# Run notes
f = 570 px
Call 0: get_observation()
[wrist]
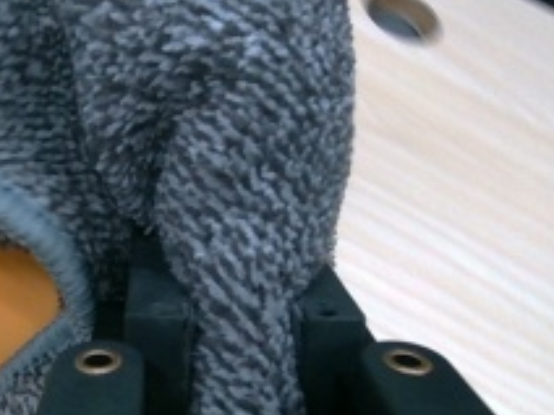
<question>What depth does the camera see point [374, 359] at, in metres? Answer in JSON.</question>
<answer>{"estimate_m": 0.075}</answer>
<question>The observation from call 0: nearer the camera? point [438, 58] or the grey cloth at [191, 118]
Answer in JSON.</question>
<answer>{"estimate": "grey cloth at [191, 118]"}</answer>
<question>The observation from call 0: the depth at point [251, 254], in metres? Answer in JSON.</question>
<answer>{"estimate_m": 0.079}</answer>
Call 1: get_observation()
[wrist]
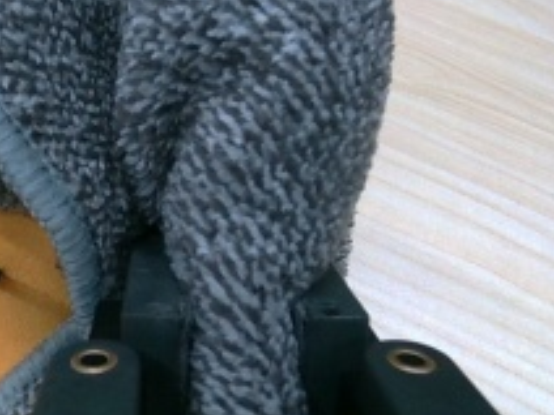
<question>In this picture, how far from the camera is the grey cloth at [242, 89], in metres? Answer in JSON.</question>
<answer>{"estimate_m": 0.079}</answer>
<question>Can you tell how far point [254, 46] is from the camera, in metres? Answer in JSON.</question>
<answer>{"estimate_m": 0.079}</answer>
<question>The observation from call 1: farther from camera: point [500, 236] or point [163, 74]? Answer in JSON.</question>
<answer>{"estimate": "point [500, 236]"}</answer>
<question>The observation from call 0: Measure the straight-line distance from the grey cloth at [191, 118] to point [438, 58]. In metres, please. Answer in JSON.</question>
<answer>{"estimate_m": 0.312}</answer>
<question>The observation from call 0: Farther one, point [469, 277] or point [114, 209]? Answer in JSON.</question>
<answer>{"estimate": "point [469, 277]"}</answer>
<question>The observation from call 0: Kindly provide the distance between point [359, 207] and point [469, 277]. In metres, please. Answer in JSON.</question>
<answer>{"estimate_m": 0.058}</answer>
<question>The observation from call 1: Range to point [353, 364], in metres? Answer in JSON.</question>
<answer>{"estimate_m": 0.079}</answer>
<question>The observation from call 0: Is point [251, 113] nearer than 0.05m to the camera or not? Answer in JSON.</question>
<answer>{"estimate": false}</answer>
